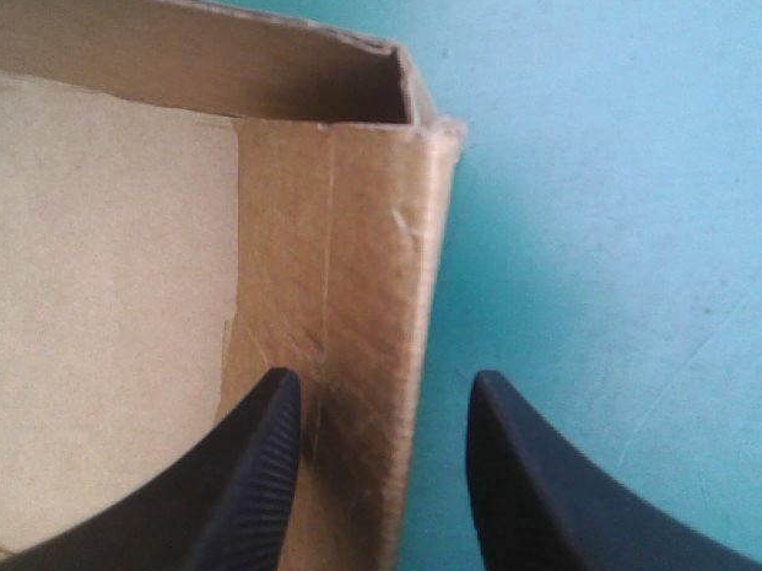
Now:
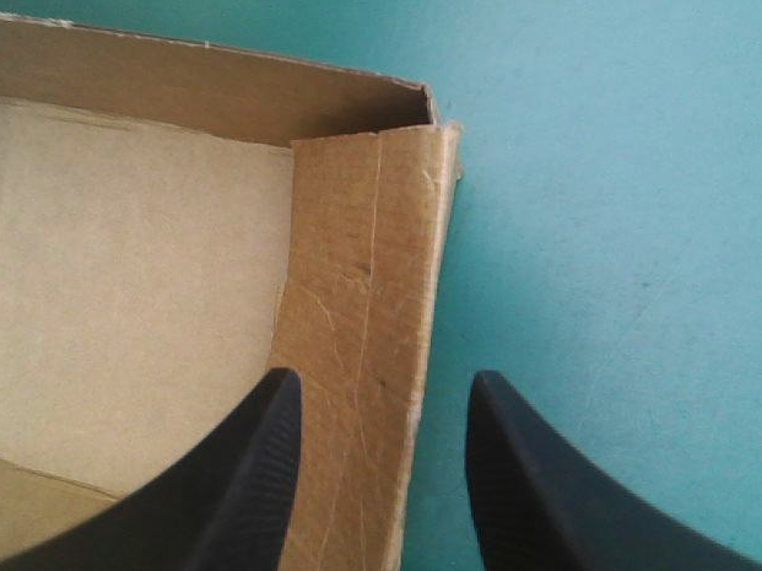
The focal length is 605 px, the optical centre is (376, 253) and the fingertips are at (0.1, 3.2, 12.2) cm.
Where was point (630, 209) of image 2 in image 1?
[693, 207]
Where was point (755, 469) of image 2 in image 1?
out of view
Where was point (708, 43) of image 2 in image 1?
out of view
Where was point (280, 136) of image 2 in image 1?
[207, 102]
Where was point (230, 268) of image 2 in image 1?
[149, 280]
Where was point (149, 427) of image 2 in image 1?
[60, 478]
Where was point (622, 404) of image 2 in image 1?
[665, 465]
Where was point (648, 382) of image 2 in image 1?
[702, 438]
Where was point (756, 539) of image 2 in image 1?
out of view
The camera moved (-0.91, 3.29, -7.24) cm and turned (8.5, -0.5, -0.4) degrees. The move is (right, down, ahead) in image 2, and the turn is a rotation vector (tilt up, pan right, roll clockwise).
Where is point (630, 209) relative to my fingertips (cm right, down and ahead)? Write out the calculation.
In image 1: (693, 207)
Lens distortion: small
With the camera's turn undone = (693, 207) rotated by (-8.5, 0.5, 0.4) degrees = (700, 299)
Disparity in y = 299 - 209 = 90 px
Pixels from centre = 299 - 253 = 46 px
Depth = (focal length × move down - pixels from centre × move ahead) / disparity = (605 × 3.29 - 46 × (-7.24)) / 90 = (1990.45 - (-333.04)) / 90 = 2323.49 / 90 = 25.8 cm
Right of the camera = (x - centre x) × depth / focal length = (630 - 376) × 25.8 / 605 = 10.8 cm
Down from the camera = (y - centre y) × depth / focal length = (209 - 253) × 25.8 / 605 = -1.9 cm
From the fingertips = (right, down, depth) - fingertips = (10.8, -1.9, 25.8) - (0.1, 3.2, 12.2) = (10.7, -5.1, 13.6) cm
Between the fingers? no
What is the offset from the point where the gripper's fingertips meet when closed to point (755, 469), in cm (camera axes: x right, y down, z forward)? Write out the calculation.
In image 1: out of view, so can't triangulate
Depth ≈ 24.3 cm
Right of the camera ≈ 15.0 cm
Down from the camera ≈ 8.6 cm
From the fingertips = (right, down, depth) - fingertips = (15.0, 8.6, 24.3) - (0.1, 3.2, 12.2) = (14.9, 5.4, 12.1) cm
Between the fingers? no
